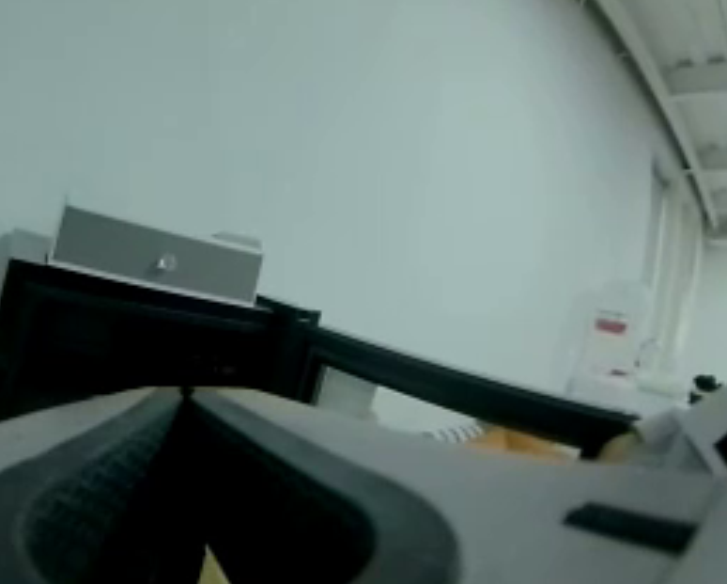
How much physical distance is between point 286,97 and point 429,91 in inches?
21.51

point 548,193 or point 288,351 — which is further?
point 548,193

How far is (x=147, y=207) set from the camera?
0.729m

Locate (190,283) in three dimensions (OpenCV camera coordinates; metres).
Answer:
(-0.184, -0.004, 0.444)

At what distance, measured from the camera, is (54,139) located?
568mm

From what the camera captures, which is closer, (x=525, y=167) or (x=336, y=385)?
(x=336, y=385)

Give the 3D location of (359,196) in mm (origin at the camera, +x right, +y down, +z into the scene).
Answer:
(-4, -242, 1118)

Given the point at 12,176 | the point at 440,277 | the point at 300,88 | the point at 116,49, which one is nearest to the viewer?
the point at 12,176

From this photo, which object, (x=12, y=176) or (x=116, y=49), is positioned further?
(x=116, y=49)

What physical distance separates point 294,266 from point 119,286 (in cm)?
62.3

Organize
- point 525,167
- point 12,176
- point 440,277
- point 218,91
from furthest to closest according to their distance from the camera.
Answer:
point 525,167
point 440,277
point 218,91
point 12,176

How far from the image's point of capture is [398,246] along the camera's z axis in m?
1.258

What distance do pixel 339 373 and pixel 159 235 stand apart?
270mm

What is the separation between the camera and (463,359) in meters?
1.613

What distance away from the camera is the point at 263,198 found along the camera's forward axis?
36.11 inches

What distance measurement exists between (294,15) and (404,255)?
0.718 metres

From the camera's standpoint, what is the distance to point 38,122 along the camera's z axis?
0.537 meters

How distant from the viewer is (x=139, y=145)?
2.256 ft

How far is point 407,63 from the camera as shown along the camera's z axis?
3.869 feet

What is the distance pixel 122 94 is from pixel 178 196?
235mm

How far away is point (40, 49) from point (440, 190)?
3.816 ft

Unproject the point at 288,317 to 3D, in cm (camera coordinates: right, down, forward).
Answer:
(-9.1, 3.3, 55.0)

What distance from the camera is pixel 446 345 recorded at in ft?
4.986
